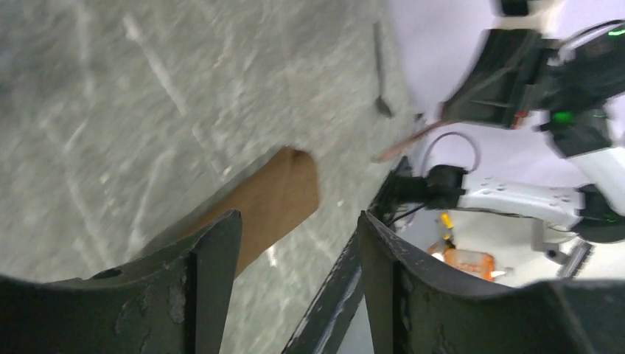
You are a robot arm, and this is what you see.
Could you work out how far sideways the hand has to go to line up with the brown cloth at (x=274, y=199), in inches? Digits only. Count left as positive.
1.6
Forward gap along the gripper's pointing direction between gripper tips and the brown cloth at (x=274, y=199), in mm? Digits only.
143
